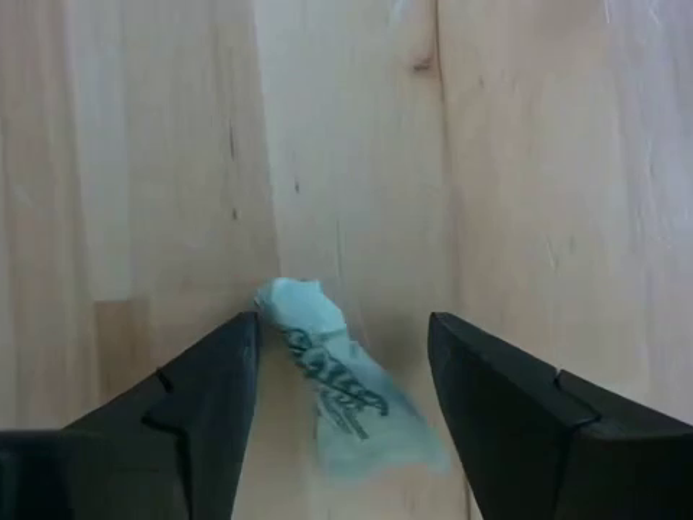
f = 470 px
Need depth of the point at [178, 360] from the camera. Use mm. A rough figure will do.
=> 78
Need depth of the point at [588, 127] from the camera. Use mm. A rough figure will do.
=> 118
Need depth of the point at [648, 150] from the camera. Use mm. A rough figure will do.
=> 120
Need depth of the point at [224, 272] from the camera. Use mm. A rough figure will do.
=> 104
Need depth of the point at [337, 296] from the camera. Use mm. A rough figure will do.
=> 107
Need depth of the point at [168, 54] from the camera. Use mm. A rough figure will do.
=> 104
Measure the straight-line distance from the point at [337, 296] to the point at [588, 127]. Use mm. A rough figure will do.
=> 74
